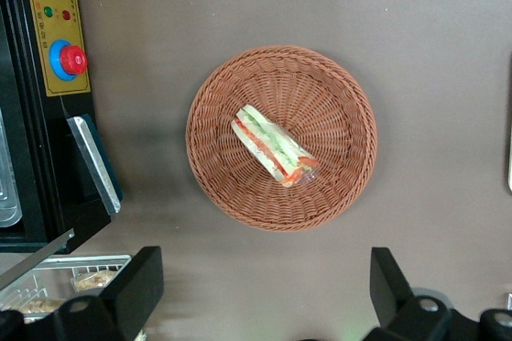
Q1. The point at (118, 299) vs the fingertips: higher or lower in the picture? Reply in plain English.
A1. The point at (118, 299) is lower in the picture.

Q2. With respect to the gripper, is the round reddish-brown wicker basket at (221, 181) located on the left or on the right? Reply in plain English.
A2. To reach the round reddish-brown wicker basket at (221, 181), the hand has to go left.

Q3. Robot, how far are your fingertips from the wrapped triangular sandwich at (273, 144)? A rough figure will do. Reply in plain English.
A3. The separation between the fingertips and the wrapped triangular sandwich at (273, 144) measures 34 cm.

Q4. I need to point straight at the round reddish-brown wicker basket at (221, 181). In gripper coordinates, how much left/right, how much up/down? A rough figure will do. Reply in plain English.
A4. To center the round reddish-brown wicker basket at (221, 181) on the tool axis, the gripper moves 11 cm left and 9 cm down.

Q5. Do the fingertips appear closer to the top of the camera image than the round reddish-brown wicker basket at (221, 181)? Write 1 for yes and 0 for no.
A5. 0.

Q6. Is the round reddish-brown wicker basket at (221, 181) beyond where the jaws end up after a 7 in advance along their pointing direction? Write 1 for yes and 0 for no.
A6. 1

